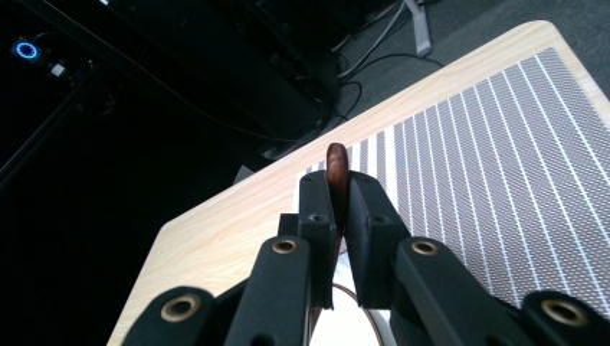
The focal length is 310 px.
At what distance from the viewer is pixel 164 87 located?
1.42m

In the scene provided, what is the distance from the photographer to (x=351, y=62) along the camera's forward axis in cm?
198.6

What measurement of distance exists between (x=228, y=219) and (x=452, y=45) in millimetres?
1350

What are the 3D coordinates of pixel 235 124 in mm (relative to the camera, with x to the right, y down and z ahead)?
(-368, -255, 1665)

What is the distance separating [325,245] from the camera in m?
0.07

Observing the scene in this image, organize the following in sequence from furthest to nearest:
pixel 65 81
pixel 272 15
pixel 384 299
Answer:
pixel 272 15 > pixel 65 81 > pixel 384 299

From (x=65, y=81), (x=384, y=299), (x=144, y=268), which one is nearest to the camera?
(x=384, y=299)

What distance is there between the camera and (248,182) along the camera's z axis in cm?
54.7

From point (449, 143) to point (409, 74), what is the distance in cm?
136.2

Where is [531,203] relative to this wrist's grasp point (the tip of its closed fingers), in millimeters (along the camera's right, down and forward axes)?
(144, 14, 97)

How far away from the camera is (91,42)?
47.62 inches

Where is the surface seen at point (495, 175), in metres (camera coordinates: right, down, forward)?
(0.146, 0.002, 0.238)

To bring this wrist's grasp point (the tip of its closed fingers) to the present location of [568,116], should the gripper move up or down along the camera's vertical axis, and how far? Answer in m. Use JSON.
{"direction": "up", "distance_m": 0.047}

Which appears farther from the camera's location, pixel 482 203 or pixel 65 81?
pixel 65 81

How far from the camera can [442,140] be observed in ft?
0.96

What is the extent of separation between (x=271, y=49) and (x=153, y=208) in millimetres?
968

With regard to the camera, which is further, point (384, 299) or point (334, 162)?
point (334, 162)

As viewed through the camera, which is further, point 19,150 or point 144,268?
point 19,150

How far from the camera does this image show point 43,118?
1.12 m

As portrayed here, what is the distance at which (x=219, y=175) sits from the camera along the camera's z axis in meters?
1.66

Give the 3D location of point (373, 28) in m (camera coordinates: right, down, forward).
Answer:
(0.449, -0.942, 2.032)

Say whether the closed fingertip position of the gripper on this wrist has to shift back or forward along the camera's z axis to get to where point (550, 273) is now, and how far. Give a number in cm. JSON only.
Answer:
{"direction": "forward", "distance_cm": 7.0}

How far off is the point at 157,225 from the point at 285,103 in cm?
85.0

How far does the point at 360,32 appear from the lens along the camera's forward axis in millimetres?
2137

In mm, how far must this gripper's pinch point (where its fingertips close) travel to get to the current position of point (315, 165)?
311

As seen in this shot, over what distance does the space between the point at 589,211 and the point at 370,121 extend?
237 millimetres

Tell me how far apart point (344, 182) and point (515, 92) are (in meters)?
0.24
